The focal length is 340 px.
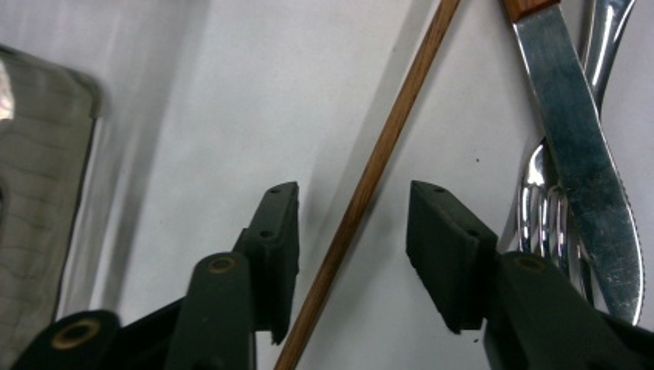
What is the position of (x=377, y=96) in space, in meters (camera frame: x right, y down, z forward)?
(0.017, -0.031, 0.115)

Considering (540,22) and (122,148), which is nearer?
(540,22)

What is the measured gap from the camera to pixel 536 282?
2.39 inches

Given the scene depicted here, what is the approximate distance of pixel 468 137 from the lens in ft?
0.373

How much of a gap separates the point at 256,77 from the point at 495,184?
9.1 cm

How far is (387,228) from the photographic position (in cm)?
11.9

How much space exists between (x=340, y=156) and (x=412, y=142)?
2.5 centimetres

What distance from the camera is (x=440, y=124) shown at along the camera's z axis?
0.114m

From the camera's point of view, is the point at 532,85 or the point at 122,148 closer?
the point at 532,85

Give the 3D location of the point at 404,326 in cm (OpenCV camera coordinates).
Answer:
(2.8, 5.1, 12.1)

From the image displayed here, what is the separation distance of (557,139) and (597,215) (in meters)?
0.027

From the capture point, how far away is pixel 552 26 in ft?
0.331

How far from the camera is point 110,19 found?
0.121m

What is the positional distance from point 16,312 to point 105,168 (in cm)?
5.4

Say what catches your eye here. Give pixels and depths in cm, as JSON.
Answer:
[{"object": "fork", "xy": [540, 208], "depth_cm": 11.2}, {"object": "single wooden chopstick", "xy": [370, 178], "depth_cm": 11.7}, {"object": "knife", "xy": [579, 139], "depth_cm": 10.3}]

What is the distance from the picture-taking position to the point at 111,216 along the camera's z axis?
0.418ft

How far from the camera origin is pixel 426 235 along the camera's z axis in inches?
3.35
